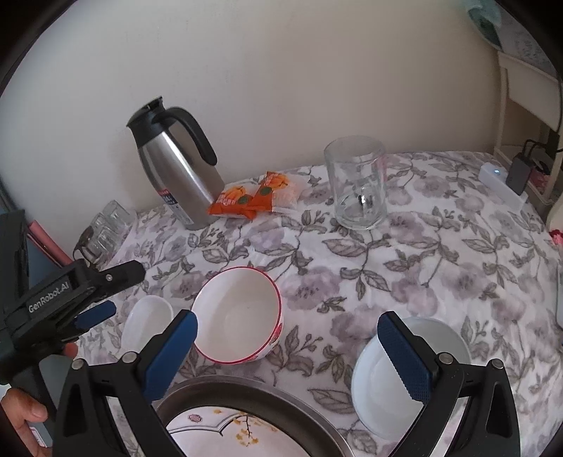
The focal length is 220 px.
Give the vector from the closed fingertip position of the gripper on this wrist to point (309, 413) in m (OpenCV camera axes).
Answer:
(0.019, 0.099, 0.009)

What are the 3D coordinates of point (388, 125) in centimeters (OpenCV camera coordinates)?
(22.2, -26.2, 37.1)

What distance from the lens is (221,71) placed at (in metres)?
0.31

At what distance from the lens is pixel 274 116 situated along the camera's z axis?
0.39m

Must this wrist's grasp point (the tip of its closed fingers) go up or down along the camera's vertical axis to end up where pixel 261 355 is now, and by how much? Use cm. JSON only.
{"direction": "down", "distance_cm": 7.5}

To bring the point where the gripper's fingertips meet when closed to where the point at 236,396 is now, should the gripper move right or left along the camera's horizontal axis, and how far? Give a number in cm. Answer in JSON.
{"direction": "left", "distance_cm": 4.6}

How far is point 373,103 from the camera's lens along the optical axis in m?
0.34

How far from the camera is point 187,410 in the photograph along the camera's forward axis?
0.16 meters

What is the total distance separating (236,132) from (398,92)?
14.12 inches

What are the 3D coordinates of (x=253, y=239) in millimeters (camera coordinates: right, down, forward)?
(-52, -14, 348)

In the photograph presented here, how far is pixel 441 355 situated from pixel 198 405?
8.42 inches

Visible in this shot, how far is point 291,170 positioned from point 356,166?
248 mm

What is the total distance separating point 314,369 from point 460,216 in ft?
1.02

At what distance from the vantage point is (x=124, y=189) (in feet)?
1.78

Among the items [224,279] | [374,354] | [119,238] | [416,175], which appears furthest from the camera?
[119,238]

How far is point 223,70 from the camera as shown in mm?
307

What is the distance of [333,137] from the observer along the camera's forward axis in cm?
41.3

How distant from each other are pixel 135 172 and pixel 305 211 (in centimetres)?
52.3

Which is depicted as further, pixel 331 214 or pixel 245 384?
pixel 331 214

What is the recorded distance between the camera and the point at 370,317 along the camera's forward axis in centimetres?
22.8

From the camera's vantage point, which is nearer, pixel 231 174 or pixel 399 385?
pixel 399 385

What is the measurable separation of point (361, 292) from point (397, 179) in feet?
0.76

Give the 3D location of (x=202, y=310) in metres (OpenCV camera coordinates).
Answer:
(-0.104, 0.078, 0.249)

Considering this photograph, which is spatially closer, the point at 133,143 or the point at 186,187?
the point at 186,187

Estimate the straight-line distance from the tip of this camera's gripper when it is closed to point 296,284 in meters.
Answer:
0.16

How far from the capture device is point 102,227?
45.8 centimetres

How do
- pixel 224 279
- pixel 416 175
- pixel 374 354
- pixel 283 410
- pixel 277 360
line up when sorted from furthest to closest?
pixel 416 175
pixel 224 279
pixel 277 360
pixel 374 354
pixel 283 410
